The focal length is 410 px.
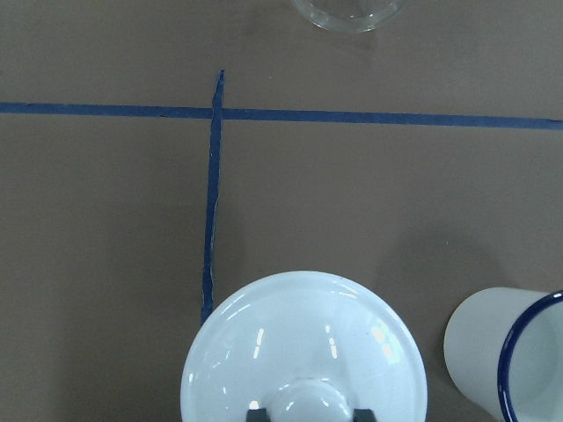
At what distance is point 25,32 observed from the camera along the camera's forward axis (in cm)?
36.4

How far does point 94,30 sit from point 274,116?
0.179 m

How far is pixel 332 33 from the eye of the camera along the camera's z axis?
1.200 ft

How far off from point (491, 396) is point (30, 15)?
0.473 metres

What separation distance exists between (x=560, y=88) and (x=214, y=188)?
319 mm

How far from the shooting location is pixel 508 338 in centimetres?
24.6

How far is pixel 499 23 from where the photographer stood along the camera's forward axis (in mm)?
369

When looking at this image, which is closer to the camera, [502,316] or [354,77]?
[502,316]

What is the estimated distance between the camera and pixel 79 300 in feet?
1.103

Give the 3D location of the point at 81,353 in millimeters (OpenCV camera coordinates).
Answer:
(-163, 114, 331)

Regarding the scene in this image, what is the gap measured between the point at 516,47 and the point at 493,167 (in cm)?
11.4

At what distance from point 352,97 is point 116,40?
0.704 feet

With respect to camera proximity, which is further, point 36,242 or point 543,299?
point 36,242

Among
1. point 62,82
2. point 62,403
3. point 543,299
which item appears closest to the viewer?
point 543,299

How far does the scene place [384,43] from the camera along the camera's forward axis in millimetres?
365

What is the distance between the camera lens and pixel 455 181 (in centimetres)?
35.1

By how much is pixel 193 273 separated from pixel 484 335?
221mm

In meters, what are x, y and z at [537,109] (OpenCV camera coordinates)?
(0.225, -0.092, 0.359)

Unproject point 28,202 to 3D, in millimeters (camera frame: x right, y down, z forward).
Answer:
(-214, -9, 345)

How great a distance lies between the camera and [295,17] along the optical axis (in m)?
0.367

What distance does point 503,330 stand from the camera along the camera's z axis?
0.848ft

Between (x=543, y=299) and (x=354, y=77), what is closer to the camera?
(x=543, y=299)

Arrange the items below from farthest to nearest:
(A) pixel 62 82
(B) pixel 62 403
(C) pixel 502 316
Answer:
1. (A) pixel 62 82
2. (B) pixel 62 403
3. (C) pixel 502 316
